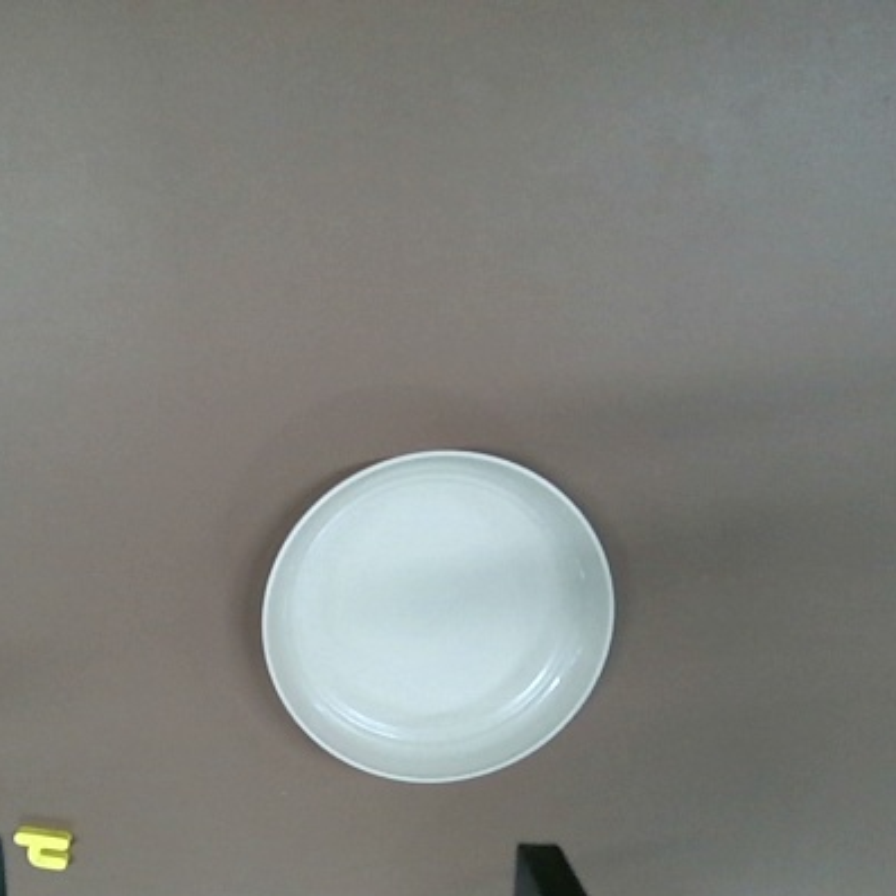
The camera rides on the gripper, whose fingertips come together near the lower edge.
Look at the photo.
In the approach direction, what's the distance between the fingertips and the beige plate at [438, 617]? Looks like 34.5cm.
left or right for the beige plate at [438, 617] Going by the photo, right.
